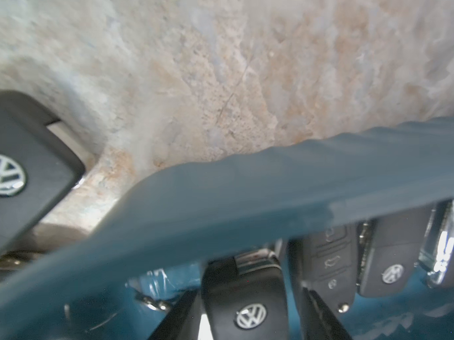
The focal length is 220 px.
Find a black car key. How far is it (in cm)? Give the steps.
Position in the image: (248, 307)
Opposite edges: (207, 315), (286, 302)
Apparent size = √((286 − 207)² + (315 − 302)²) = 80 px
Actual size ≈ 3.2 cm
Depth = focal length × actual size ÷ apparent size = 220 × 3.2 ÷ 80 = 8.8 cm
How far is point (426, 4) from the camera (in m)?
0.085
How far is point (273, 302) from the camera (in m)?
0.089
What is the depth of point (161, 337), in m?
0.066
